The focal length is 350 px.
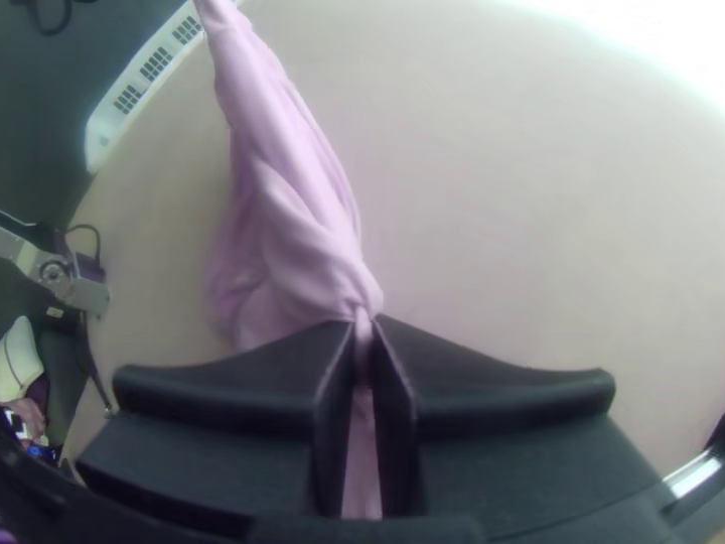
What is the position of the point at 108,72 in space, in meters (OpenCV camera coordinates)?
(-0.744, -0.545, 0.667)

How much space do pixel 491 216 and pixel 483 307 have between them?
2.76 inches

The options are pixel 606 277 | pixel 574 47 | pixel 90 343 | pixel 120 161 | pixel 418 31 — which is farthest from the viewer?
pixel 120 161

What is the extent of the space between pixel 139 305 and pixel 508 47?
52.1 centimetres

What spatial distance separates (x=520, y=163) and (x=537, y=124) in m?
0.044

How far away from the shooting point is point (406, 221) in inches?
10.74

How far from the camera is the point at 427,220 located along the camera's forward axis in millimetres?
267

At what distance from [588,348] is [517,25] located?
1.068 ft

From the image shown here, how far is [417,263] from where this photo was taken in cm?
26.2

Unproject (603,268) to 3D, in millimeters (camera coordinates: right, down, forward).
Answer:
(175, 3, 209)

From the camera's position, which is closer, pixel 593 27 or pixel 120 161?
pixel 593 27

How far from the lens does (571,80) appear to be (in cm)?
24.2

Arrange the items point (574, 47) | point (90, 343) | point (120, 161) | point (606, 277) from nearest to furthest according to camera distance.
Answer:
point (606, 277) < point (574, 47) < point (90, 343) < point (120, 161)

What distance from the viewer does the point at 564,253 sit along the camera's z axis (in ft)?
0.730

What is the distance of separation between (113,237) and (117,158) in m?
0.182

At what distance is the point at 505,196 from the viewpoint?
0.247 metres

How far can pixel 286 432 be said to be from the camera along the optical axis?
0.130 ft

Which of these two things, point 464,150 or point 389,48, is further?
point 389,48

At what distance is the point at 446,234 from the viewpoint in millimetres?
259

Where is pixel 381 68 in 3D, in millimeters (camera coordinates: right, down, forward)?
(20, -215, 321)

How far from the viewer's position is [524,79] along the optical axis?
0.854ft

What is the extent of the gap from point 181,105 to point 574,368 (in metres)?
0.605

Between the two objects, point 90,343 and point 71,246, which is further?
point 71,246
